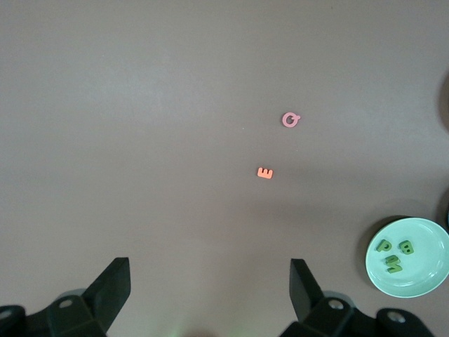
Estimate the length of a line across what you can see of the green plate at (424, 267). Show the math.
Real span ≈ 19.2 cm
Edge pixels: (407, 218), (407, 297)
Span in pixels = 297 − 218 = 79 px
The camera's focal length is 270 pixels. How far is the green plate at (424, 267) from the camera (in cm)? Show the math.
Depth = focal length × real span / span in pixels = 270 × 19.2 / 79 = 65.6 cm
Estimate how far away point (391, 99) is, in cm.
58.8
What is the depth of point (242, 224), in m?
0.644
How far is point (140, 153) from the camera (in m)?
0.622
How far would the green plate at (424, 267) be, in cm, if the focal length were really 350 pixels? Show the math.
Depth = focal length × real span / span in pixels = 350 × 19.2 / 79 = 85.1 cm
